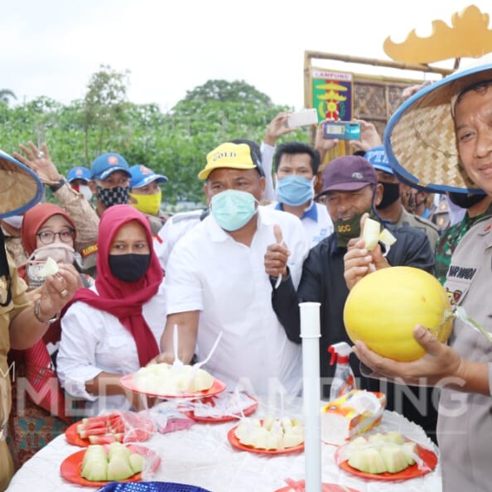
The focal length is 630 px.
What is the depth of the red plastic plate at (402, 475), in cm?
248.4
